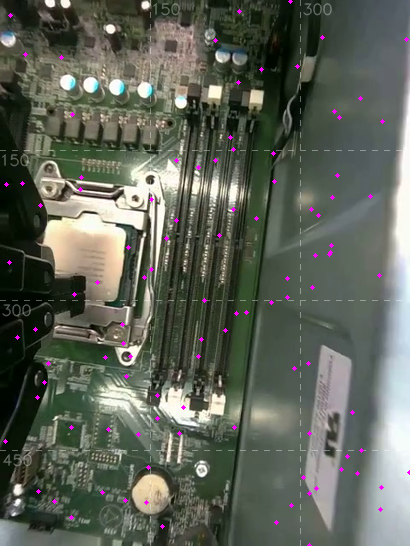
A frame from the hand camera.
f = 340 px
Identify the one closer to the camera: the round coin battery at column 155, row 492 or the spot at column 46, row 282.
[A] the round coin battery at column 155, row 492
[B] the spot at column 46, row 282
[B] the spot at column 46, row 282
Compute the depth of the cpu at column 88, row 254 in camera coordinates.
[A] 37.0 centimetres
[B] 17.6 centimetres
[B] 17.6 centimetres
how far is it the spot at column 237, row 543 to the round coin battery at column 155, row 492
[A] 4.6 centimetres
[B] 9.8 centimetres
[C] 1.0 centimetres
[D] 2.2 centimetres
[A] 4.6 centimetres
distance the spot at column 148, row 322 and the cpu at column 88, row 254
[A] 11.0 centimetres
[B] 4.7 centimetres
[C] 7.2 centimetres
[B] 4.7 centimetres
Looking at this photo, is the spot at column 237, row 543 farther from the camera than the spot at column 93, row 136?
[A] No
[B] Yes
[A] No
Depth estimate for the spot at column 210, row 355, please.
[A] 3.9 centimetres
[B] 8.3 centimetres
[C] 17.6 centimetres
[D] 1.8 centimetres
[C] 17.6 centimetres
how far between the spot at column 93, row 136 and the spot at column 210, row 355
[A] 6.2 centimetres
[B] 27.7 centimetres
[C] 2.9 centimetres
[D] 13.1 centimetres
[D] 13.1 centimetres
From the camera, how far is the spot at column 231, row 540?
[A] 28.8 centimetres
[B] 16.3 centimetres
[B] 16.3 centimetres
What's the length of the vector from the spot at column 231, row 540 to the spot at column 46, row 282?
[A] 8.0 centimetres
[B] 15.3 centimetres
[B] 15.3 centimetres
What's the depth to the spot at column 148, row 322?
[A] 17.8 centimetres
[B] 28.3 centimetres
[A] 17.8 centimetres
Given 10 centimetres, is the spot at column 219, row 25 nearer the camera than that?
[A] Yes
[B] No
[B] No
